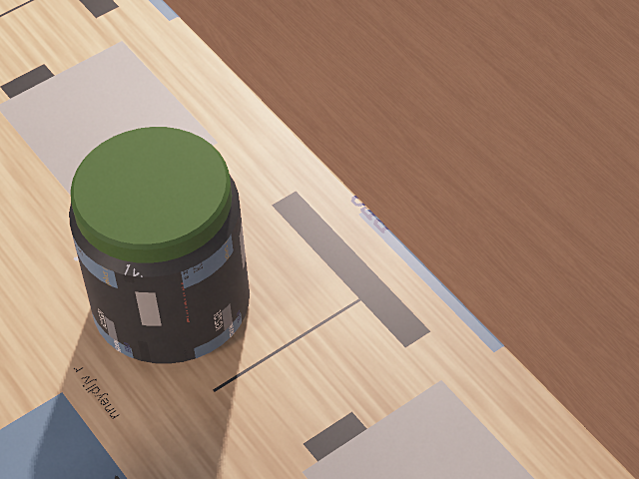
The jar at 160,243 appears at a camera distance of 0.777 meters.
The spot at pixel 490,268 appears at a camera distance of 2.013 meters.
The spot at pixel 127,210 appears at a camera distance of 0.790 meters.
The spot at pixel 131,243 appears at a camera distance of 0.777 meters.
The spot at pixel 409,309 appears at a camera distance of 0.876 meters.
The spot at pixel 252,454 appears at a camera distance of 0.823 meters.
